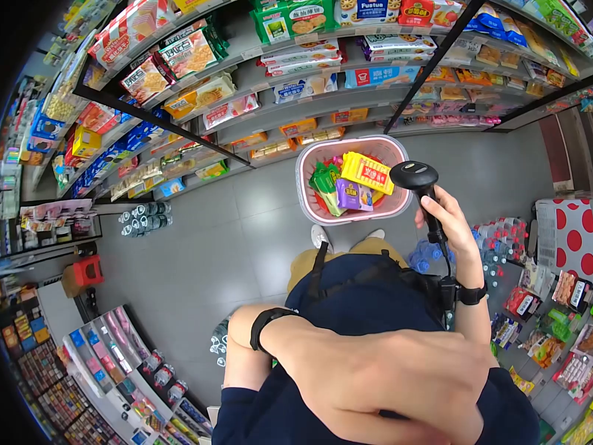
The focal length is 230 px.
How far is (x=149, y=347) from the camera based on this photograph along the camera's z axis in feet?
5.584

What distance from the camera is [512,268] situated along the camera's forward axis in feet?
3.354

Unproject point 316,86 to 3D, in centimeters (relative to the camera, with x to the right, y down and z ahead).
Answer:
(5.6, -48.9, 71.2)

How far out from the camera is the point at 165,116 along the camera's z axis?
667 millimetres

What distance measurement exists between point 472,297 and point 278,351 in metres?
0.368

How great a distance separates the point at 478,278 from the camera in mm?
305

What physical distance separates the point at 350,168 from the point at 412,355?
2.505ft

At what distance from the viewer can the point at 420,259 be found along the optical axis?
127.6cm

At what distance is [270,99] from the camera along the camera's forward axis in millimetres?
784

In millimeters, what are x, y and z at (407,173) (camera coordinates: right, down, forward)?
(192, -88, 359)

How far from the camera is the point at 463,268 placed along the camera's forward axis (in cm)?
32.3

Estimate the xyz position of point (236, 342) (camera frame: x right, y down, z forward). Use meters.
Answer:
(-0.101, 0.186, 0.318)

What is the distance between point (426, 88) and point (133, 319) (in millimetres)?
2892

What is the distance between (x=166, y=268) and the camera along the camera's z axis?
204.0 cm

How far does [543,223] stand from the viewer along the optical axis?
111.7 centimetres

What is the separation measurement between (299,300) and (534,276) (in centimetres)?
131.7
